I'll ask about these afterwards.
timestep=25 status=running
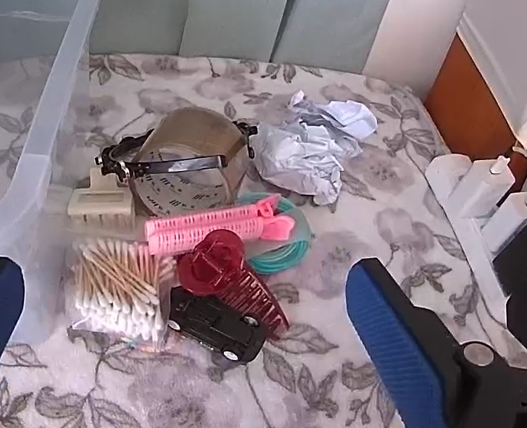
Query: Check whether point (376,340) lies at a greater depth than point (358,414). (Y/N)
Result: N
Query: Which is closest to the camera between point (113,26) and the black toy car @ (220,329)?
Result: the black toy car @ (220,329)
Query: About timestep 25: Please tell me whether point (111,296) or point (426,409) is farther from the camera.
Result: point (111,296)
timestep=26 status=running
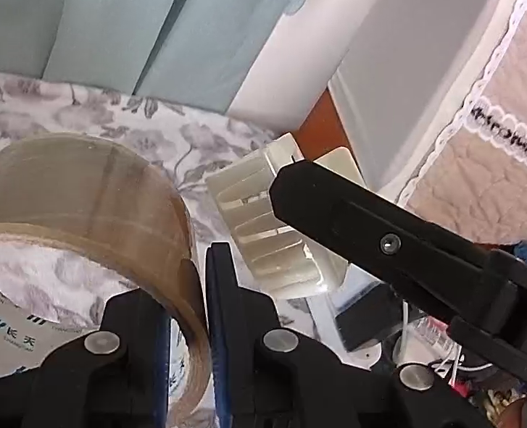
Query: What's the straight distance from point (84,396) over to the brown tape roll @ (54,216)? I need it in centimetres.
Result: about 4.3 cm
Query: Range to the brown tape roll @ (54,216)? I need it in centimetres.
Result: about 9.3 cm
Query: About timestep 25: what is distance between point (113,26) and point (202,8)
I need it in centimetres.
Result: about 10.3 cm
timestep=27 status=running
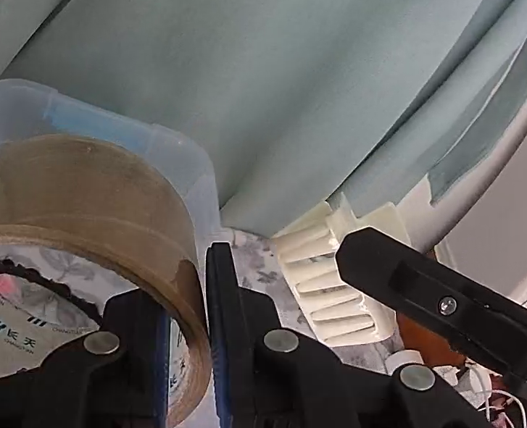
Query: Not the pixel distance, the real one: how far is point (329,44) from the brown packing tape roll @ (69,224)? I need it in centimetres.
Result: about 34.8 cm
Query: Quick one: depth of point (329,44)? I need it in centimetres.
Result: about 38.8 cm
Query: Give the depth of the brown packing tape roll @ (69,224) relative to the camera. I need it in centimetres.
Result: about 9.5 cm
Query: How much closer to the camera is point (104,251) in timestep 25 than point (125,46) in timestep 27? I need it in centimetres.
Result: 4.6 cm
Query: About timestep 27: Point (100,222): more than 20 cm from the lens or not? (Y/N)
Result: N
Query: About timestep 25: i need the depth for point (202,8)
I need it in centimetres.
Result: about 42.2 cm
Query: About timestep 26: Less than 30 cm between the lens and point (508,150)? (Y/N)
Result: N
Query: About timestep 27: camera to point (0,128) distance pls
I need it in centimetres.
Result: about 33.1 cm
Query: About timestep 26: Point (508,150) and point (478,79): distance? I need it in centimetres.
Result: about 8.9 cm
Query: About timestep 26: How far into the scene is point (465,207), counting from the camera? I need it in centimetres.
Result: about 45.2 cm
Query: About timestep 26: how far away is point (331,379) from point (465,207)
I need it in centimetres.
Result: about 42.8 cm
